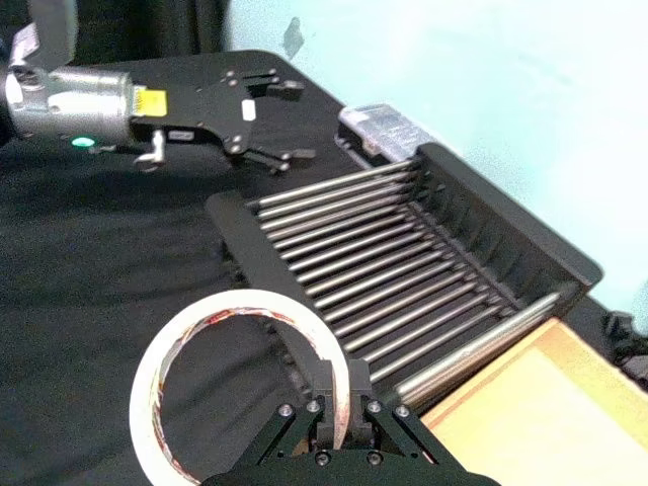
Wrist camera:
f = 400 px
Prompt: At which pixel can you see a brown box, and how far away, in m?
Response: (537,415), 0.322 metres

